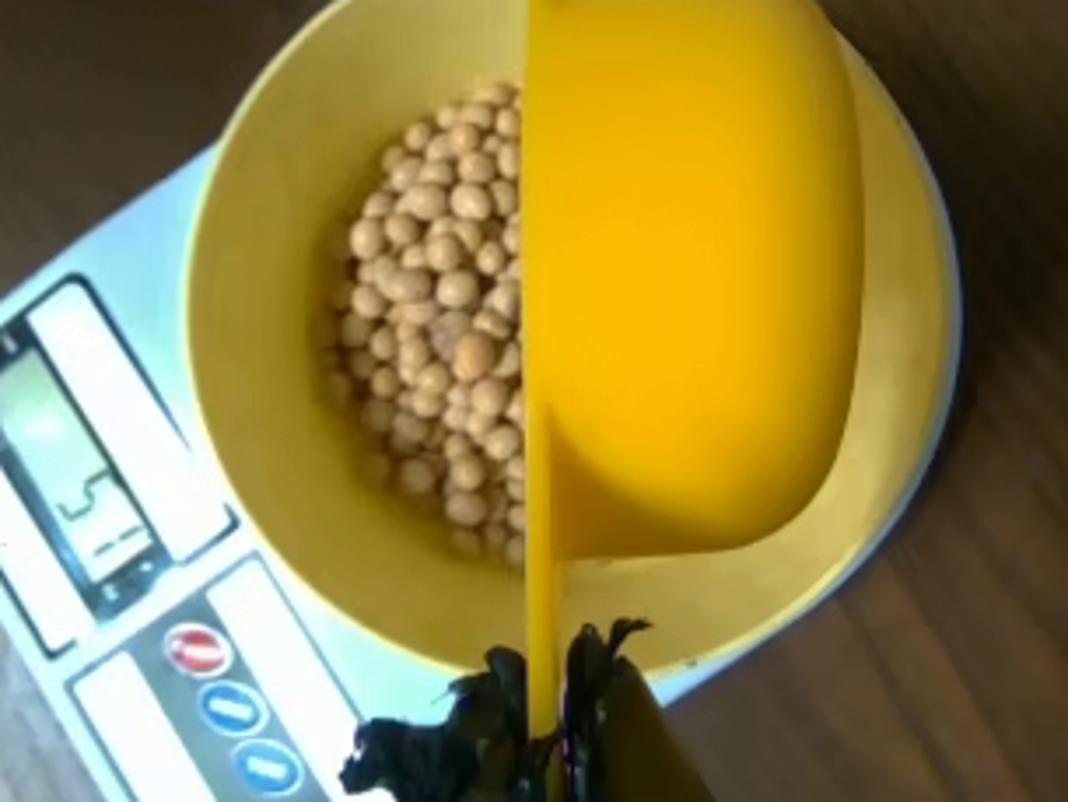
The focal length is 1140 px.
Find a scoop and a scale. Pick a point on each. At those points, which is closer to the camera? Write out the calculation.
Scoop: pixel (688, 120), depth ≈ 9.3 cm
Scale: pixel (215, 681), depth ≈ 24.0 cm
Compare the depths: 9.3 < 24.0
Answer: scoop
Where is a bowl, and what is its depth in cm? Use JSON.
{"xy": [414, 33], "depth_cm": 19.2}
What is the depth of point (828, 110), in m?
0.098
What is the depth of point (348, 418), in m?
0.209
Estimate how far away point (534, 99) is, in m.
0.094
